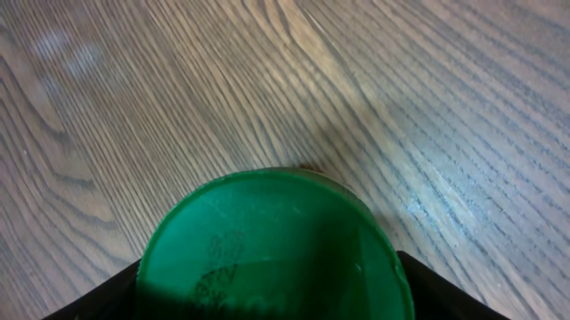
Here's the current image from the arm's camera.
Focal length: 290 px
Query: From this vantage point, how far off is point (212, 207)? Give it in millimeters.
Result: 67 mm.
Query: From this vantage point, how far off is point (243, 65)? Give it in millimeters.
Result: 162 mm.
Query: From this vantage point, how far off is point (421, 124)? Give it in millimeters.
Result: 139 mm.
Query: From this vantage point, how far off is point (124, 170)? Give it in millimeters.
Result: 176 mm.
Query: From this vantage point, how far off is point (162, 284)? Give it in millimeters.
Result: 67 mm.
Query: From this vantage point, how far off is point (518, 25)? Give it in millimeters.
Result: 133 mm.
